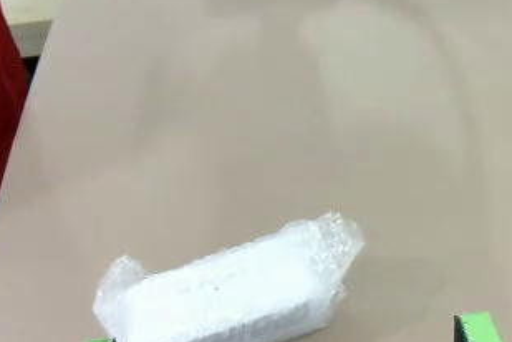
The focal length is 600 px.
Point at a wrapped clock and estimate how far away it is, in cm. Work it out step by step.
Position in the image: (227, 299)
Endpoints: (108, 333), (364, 242)
Span in pixels = sqrt((364 - 108)^2 + (333 - 242)^2) = 272 px
Physical span: about 17.8 cm
Distance = focal length * physical span / span in pixels = 600 * 17.8 / 272 = 39.3 cm
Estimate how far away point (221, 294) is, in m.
0.382
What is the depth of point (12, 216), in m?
0.506
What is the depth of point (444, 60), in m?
0.575
